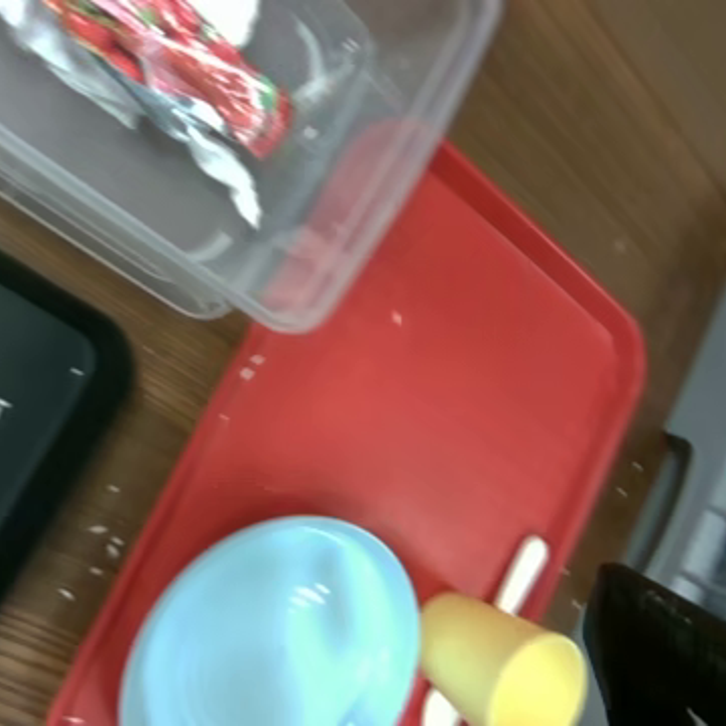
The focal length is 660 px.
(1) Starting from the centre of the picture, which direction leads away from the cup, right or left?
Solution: Left
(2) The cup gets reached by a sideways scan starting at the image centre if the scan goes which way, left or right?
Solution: Right
